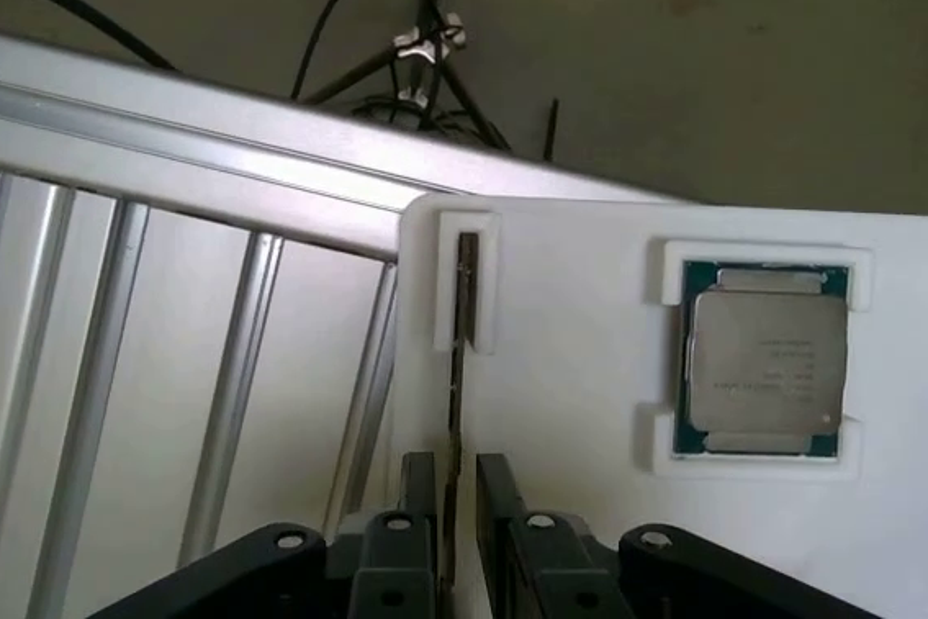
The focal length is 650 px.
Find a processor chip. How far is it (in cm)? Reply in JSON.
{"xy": [765, 328], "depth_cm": 17.0}
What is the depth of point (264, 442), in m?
0.188
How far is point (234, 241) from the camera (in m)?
0.186
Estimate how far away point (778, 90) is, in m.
1.067
